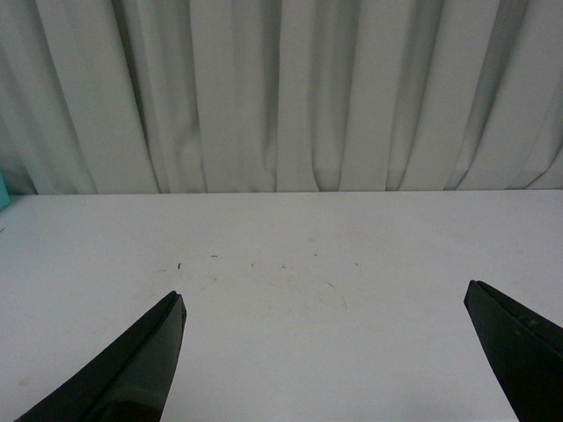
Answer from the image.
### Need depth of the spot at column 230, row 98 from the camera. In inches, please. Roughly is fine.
Depth: 22 inches.

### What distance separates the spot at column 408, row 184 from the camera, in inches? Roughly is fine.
It's 26 inches away.

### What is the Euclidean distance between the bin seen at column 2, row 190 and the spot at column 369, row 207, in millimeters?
Straight line: 704 millimeters.

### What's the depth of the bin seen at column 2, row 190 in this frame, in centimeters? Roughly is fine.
I'd estimate 66 centimeters.

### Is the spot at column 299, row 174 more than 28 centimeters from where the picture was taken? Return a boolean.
True

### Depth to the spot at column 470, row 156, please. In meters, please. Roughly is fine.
It's roughly 0.65 meters from the lens.

